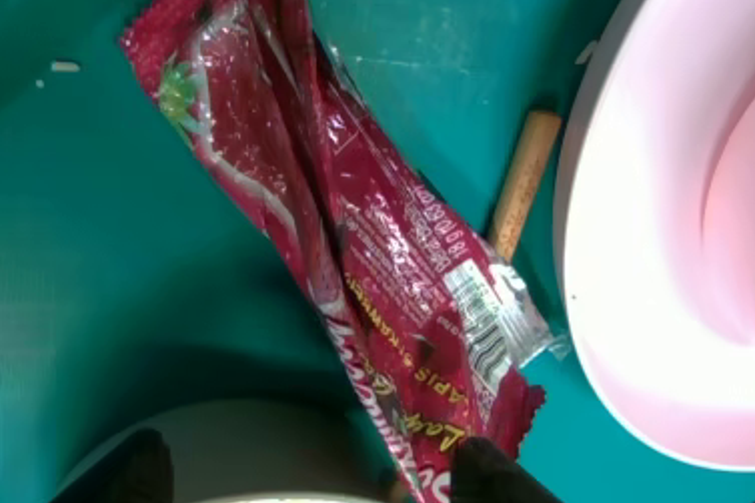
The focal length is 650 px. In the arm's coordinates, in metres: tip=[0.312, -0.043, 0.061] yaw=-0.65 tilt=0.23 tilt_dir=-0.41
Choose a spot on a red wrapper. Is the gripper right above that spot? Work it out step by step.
Red wrapper: at (435, 325)
Going straight down, the gripper lands at: (248, 269)
Gap right in the picture ≈ 0.040 m
Gap up in the picture ≈ -0.008 m
Picture right, in the arm's axes = (cos(yaw), sin(yaw)) = (cos(-0.65), sin(-0.65)) = (0.796, -0.605)
Picture up, in the arm's axes = (-sin(yaw), cos(yaw)) = (0.605, 0.796)
Move = gap right × picture right + gap up × picture up = 0.040 × (0.796, -0.605) + (-0.008) × (0.605, 0.796) = (0.027, -0.031) m
New position = tip + move = (0.312, -0.043) + (0.027, -0.031) = (0.339, -0.074) m
Length of the move = √(0.027² + (-0.031)²) = 0.041 m
Lined up (within 0.02 m)? 0.041 ≥ 0.02, so no
